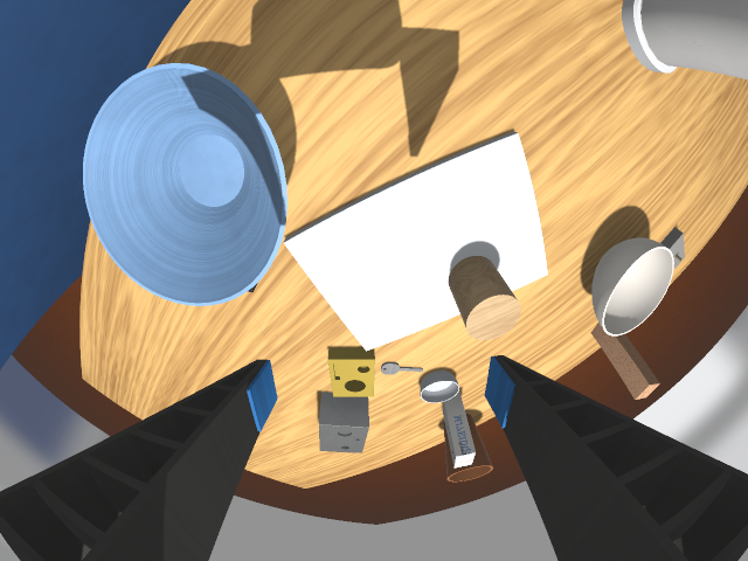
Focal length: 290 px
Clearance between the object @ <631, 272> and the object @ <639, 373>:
3.8 cm
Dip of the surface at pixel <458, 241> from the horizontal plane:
0°
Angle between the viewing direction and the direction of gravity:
34°
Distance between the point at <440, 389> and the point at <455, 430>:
6.4 cm
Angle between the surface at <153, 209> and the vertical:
37°
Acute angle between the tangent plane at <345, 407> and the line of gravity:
0°
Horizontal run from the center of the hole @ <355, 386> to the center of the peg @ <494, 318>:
19.2 cm
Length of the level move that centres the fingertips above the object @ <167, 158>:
14.2 cm
